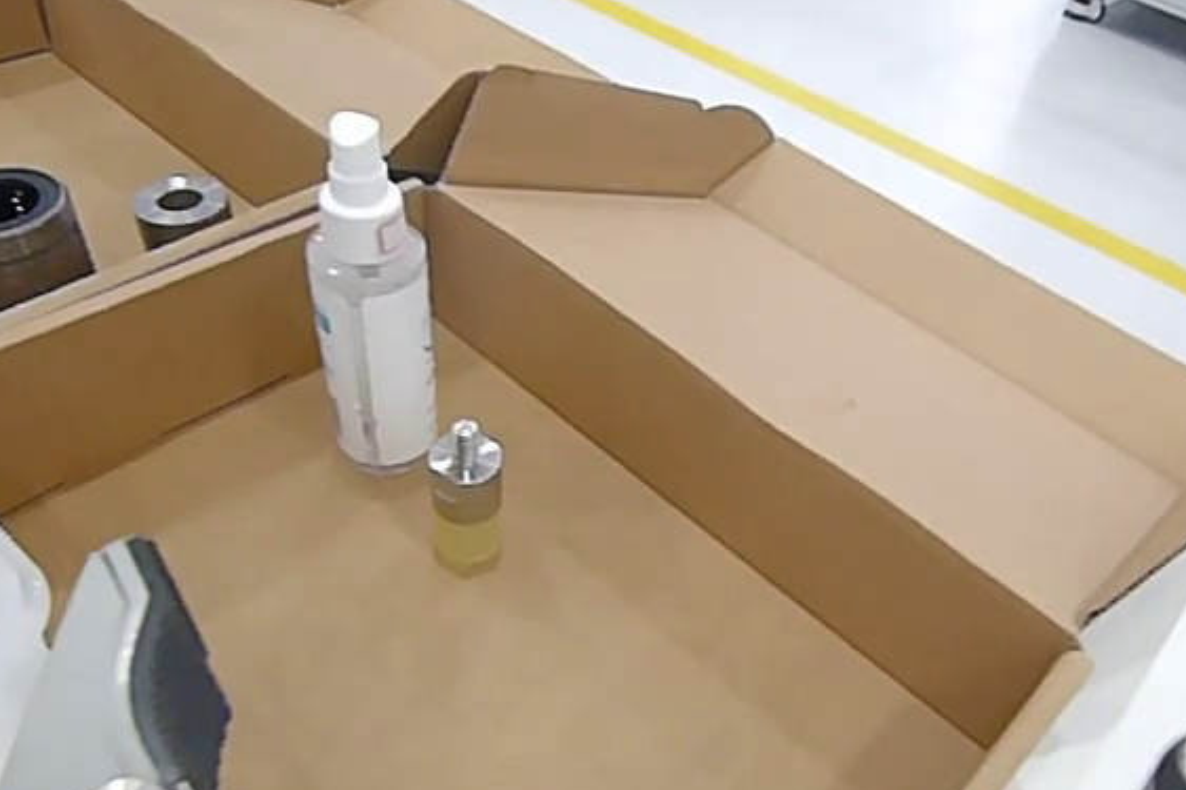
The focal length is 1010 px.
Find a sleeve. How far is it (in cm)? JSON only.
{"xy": [7, 245], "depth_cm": 36.9}
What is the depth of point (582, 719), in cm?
34.6
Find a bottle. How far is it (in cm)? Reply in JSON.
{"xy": [369, 333], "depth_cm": 35.9}
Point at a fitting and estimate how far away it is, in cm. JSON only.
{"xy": [464, 500], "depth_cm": 35.6}
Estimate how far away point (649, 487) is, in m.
0.423
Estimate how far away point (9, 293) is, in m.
0.381
